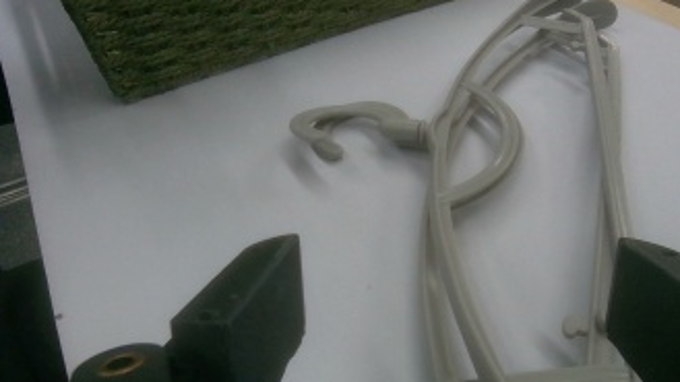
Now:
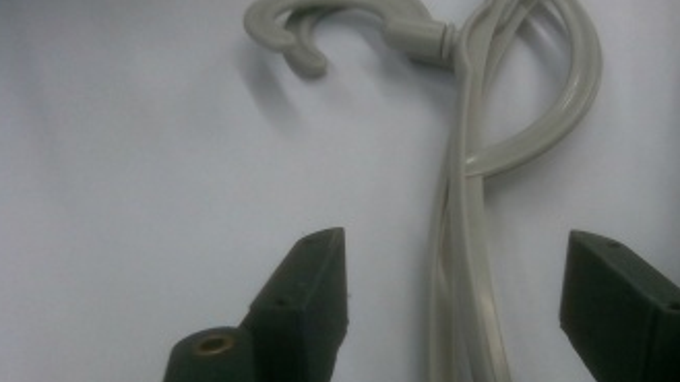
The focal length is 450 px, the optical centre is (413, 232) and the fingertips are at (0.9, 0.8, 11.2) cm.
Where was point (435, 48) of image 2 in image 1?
[413, 136]
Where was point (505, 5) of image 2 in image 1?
[458, 108]
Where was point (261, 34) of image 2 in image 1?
[302, 131]
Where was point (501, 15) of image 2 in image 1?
[455, 113]
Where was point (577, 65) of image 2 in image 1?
[506, 136]
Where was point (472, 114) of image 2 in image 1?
[440, 172]
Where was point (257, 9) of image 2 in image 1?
[298, 119]
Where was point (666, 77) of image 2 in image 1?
[569, 147]
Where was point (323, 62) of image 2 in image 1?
[340, 150]
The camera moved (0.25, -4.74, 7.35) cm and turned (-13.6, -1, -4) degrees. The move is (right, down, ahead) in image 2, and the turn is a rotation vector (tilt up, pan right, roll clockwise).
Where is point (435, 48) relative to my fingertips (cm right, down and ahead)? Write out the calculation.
Match in image 1: (413, 136)
Lens distortion: small
Without the rotation = (413, 136) rotated by (13.6, 1, 4) degrees = (432, 17)
Shift in y = 17 − 48 = -31 px
Pixels from centre = 17 − 232 = -215 px
Depth = (focal length × move down − pixels from centre × move ahead) ÷ shift = (450 × (-4.74) − (-215) × 7.35) ÷ (-31) = (-2133 − (-1580.25)) ÷ (-31) = -552.75 ÷ (-31) = 17.8 cm
Right of the camera = (x − centre x) × depth ÷ focal length = (435 − 413) × 17.8 ÷ 450 = 0.9 cm
Down from the camera = (y − centre y) × depth ÷ focal length = (48 − 232) × 17.8 ÷ 450 = -7.3 cm
From the fingertips = (right, down, depth) − fingertips = (0.9, -7.3, 17.8) − (0.9, 0.8, 11.2) = (0.0, -8.1, 6.6) cm
Would the fingertips close on that exact spot? no
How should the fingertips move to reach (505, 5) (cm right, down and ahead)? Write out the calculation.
Match in image 1: (458, 108)
Lens distortion: small
Without the rotation = (458, 108) rotated by (13.6, 1, 4) degrees = (484, -14)
Shift in x = 484 − 505 = -21 px
Pixels from centre = 484 − 413 = 71 px
Depth = (focal length × move right − pixels from centre × move ahead) ÷ shift = (450 × 0.25 − 71 × 7.35) ÷ (-21) = (112.5 − 521.85) ÷ (-21) = -409.35 ÷ (-21) = 19.5 cm
Right of the camera ≈ 4.0 cm
Down from the camera ≈ -10.0 cm
From the fingertips = (right, down, depth) − fingertips = (4.0, -10.0, 19.5) − (0.9, 0.8, 11.2) = (3.1, -10.8, 8.3) cm
Would the fingertips close on that exact spot? no
